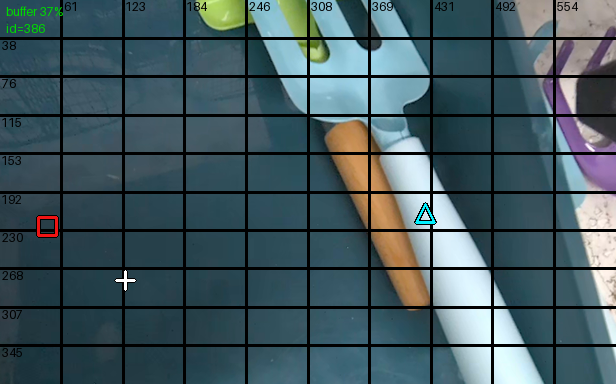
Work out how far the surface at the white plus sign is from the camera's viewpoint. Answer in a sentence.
I'd estimate 175 mm.
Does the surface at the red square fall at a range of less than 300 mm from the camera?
Yes
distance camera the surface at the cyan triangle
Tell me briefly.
163 mm or so.
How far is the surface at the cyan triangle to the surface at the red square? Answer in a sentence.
The distance is about 144 mm.
